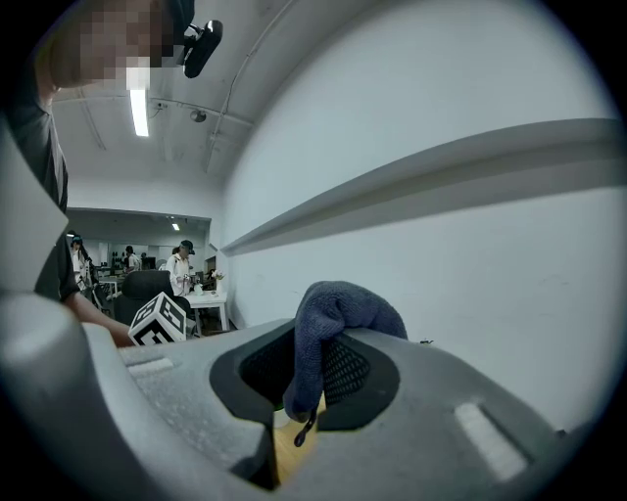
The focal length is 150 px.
- Has the spot at pixel [201, 197] got more than 540 cm of space between it and the camera? (Y/N)
= N
- Let me know the depth of the cloth @ [333, 307]. Report lengths in centimeters.
= 8.0
- Quick one: depth of the spot at pixel [231, 301] in centimeters?
= 232.0
- What's the camera's distance to the spot at pixel [178, 212] in centimeters?
= 210.0
- Straight-line distance, the cloth @ [333, 307] to the spot at pixel [178, 212] in centimeters?
= 320.5
- what depth is the spot at pixel [297, 125] at
Report lengths in centimeters.
= 78.4
